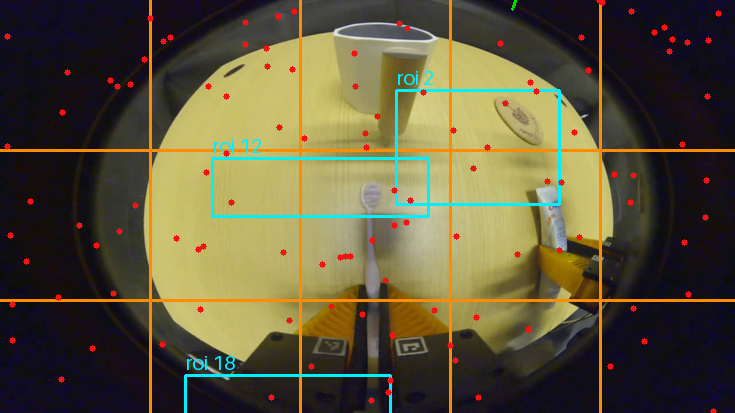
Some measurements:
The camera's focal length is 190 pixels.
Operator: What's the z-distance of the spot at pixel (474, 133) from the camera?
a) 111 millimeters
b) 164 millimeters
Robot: b) 164 millimeters
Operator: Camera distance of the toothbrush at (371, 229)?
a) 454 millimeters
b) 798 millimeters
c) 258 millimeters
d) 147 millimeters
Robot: d) 147 millimeters
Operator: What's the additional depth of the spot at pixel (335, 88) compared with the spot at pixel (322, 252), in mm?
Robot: 23 millimeters
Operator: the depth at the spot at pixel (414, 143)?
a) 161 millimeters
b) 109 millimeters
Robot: a) 161 millimeters
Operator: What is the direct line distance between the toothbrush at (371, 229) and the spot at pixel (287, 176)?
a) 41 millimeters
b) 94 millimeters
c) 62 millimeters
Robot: b) 94 millimeters
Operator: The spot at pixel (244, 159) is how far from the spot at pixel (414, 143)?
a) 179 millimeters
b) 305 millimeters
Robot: a) 179 millimeters
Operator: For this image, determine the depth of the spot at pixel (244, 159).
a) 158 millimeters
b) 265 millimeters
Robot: a) 158 millimeters
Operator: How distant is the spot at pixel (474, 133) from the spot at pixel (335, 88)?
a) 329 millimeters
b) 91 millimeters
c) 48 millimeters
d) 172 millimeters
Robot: d) 172 millimeters
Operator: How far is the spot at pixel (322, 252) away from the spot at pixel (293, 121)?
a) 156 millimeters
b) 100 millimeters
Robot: a) 156 millimeters
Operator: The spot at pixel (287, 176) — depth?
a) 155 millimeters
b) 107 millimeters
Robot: a) 155 millimeters
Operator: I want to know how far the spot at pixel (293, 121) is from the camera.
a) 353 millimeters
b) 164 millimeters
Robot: b) 164 millimeters
